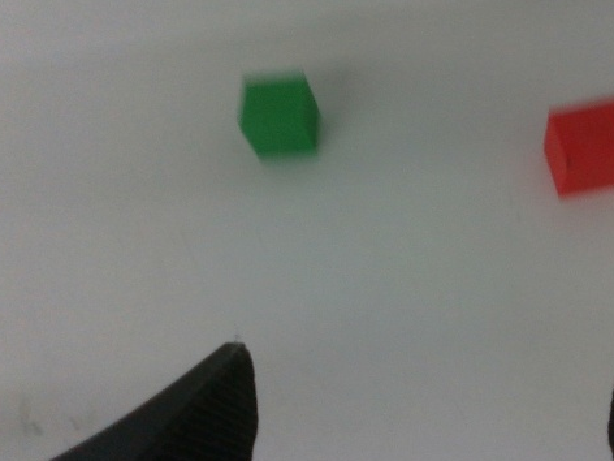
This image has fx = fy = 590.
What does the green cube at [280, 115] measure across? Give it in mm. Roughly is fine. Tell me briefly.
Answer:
That'd be about 69 millimetres.
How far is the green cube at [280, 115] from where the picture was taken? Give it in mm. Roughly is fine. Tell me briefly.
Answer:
Looks like 484 millimetres.
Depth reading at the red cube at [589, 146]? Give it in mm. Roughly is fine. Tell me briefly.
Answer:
It's 428 millimetres away.
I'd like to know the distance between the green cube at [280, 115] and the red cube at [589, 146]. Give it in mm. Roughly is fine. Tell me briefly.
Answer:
Around 245 millimetres.
